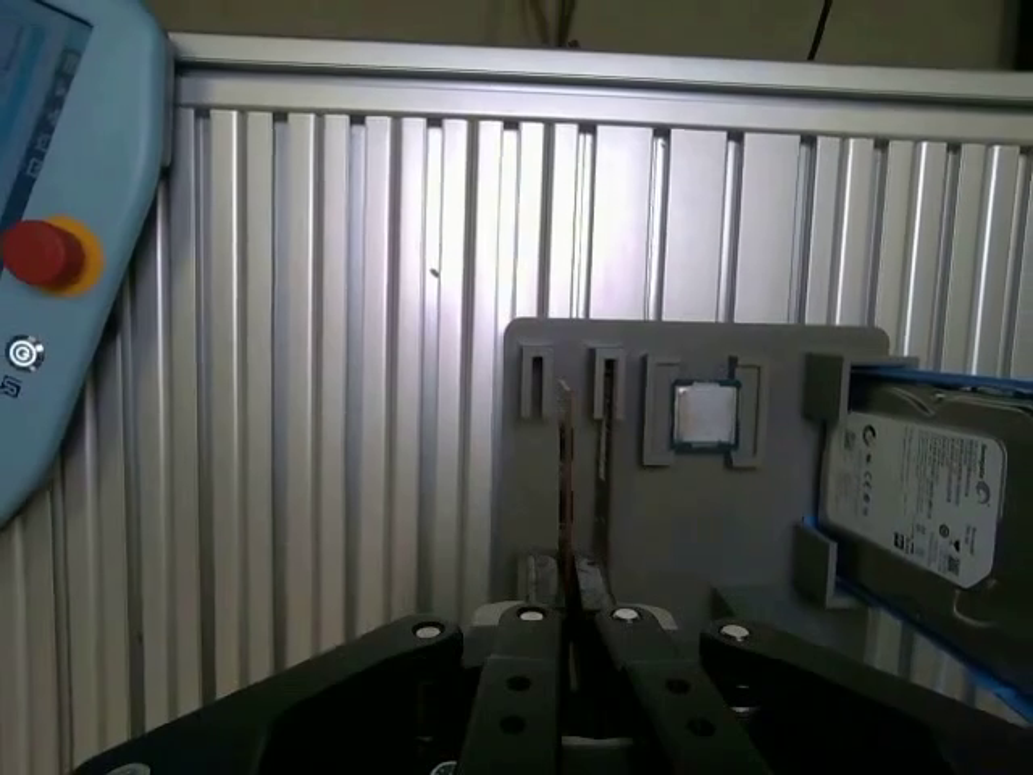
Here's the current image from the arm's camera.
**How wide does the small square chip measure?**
~33mm

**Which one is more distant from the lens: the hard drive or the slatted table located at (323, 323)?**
the slatted table

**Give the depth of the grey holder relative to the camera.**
~343mm

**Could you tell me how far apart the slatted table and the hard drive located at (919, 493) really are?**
~290mm

